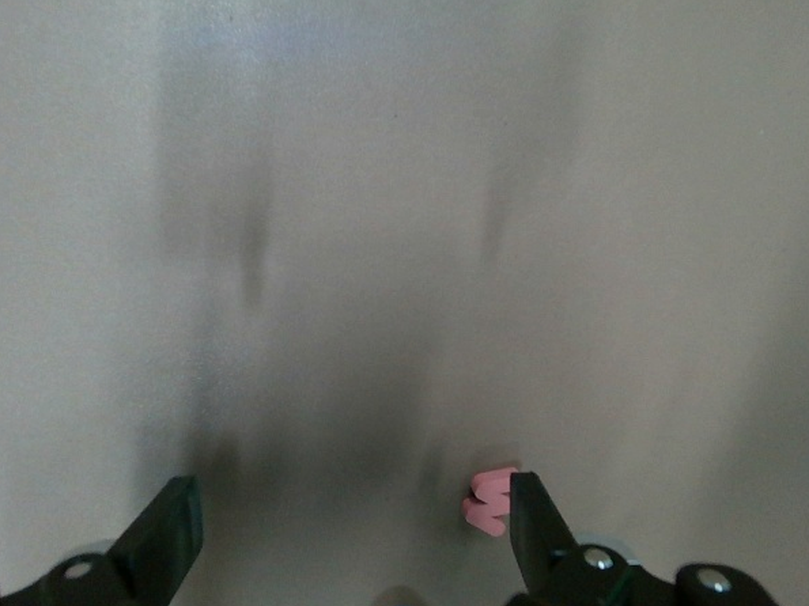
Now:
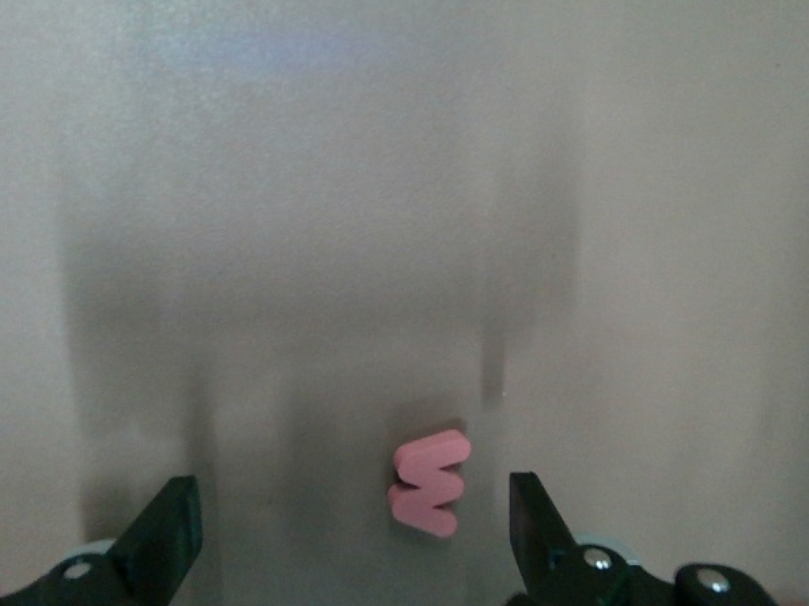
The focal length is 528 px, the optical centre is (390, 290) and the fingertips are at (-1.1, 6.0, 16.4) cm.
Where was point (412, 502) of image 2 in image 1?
[480, 512]
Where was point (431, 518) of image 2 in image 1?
[490, 524]
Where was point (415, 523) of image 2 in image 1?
[479, 526]
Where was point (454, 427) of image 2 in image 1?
[513, 464]
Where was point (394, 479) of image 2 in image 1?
[469, 495]
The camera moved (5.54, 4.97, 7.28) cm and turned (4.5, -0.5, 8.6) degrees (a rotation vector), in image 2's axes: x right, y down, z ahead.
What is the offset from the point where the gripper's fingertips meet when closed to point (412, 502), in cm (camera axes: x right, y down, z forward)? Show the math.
Same point in image 1: (480, 512)
Lens distortion: small
Corrected for the turn = (480, 512) rotated by (-4.5, 0.5, -8.6) degrees = (525, 546)
Shift in x = 525 - 412 = 113 px
Pixels from centre = 525 - 390 = 135 px
Depth = (focal length * move right - pixels from centre * move ahead) / shift = (528 * 5.54 - 135 * 7.28) / 113 = (2925.12 - 982.8) / 113 = 1942.32 / 113 = 17.2 cm
Right of the camera = (x - centre x) * depth / focal length = (412 - 390) * 17.2 / 528 = 0.7 cm
Down from the camera = (y - centre y) * depth / focal length = (502 - 290) * 17.2 / 528 = 6.9 cm
From the fingertips = (right, down, depth) - fingertips = (0.7, 6.9, 17.2) - (-1.1, 6.0, 16.4) = (1.8, 0.9, 0.8) cm
Between the fingers? maybe
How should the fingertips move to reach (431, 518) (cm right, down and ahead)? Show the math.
Same point in image 1: (490, 524)
Lens distortion: small
Corrected for the turn = (490, 524) rotated by (-4.5, 0.5, -8.6) degrees = (537, 557)
Shift in x = 537 - 431 = 106 px
Pixels from centre = 537 - 390 = 147 px
Depth = (focal length * move right - pixels from centre * move ahead) / shift = (528 * 5.54 - 147 * 7.28) / 106 = (2925.12 - 1070.16) / 106 = 1854.96 / 106 = 17.5 cm
Right of the camera = (x - centre x) * depth / focal length = (431 - 390) * 17.5 / 528 = 1.4 cm
Down from the camera = (y - centre y) * depth / focal length = (518 - 290) * 17.5 / 528 = 7.6 cm
From the fingertips = (right, down, depth) - fingertips = (1.4, 7.6, 17.5) - (-1.1, 6.0, 16.4) = (2.5, 1.6, 1.1) cm
Between the fingers? maybe
